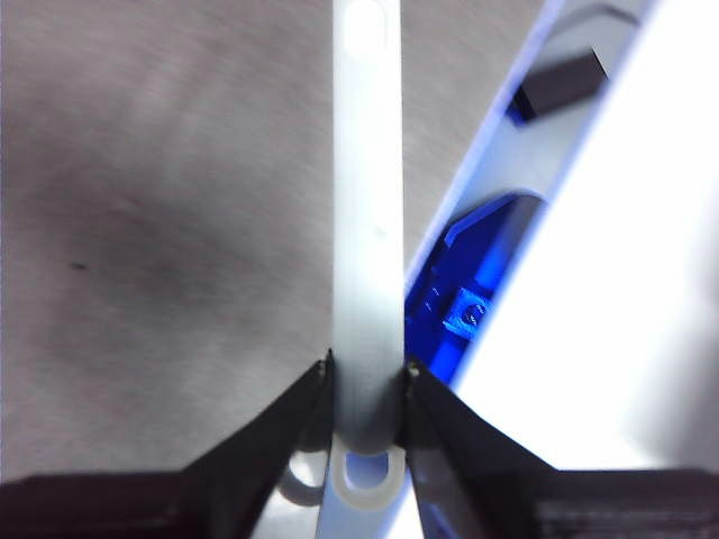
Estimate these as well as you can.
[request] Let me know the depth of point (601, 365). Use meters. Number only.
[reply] 0.263
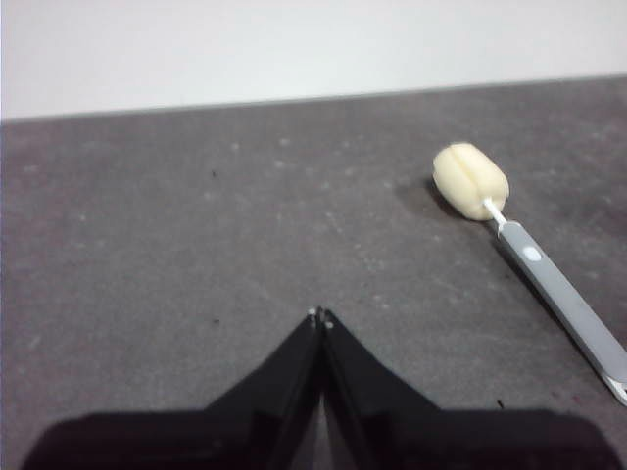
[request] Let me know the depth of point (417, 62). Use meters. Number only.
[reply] 0.756
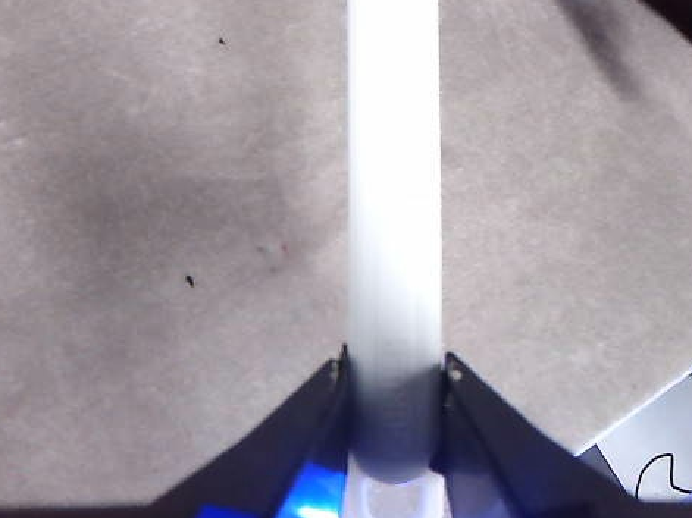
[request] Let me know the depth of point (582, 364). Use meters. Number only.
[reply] 0.311
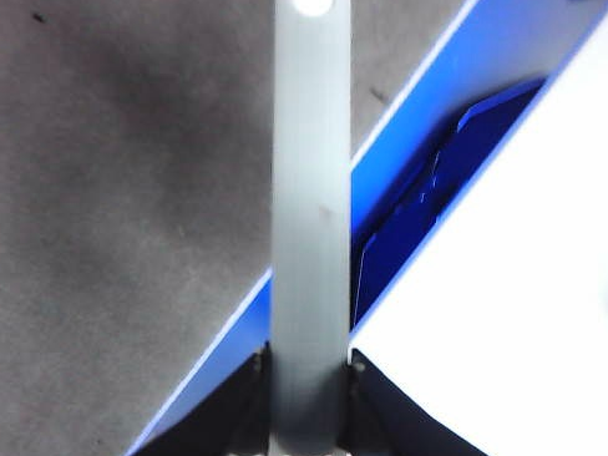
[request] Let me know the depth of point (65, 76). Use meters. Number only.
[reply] 0.263
